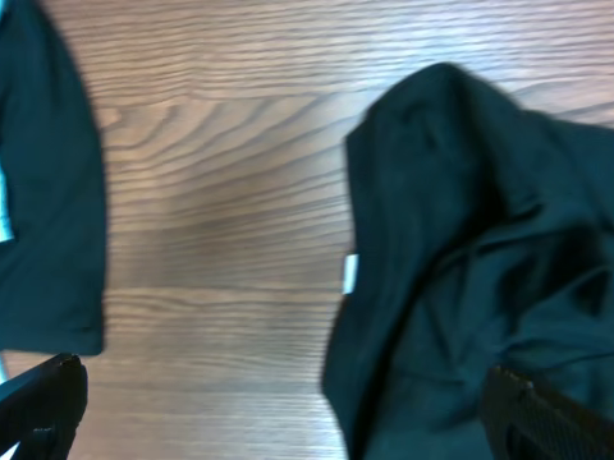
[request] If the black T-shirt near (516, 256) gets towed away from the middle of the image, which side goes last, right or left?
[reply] Left.
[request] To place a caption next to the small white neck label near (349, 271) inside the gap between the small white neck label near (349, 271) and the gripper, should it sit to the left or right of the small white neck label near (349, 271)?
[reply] Left.
